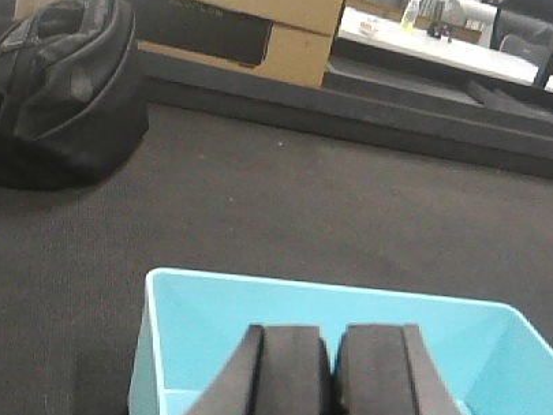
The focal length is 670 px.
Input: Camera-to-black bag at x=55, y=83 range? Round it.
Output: 69 cm
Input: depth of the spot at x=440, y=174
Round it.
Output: 120 cm
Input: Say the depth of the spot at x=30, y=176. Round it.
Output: 73 cm
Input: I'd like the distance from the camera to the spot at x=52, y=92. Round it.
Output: 69 cm
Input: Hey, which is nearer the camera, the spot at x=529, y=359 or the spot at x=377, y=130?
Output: the spot at x=529, y=359
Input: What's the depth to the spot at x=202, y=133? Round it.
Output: 103 cm
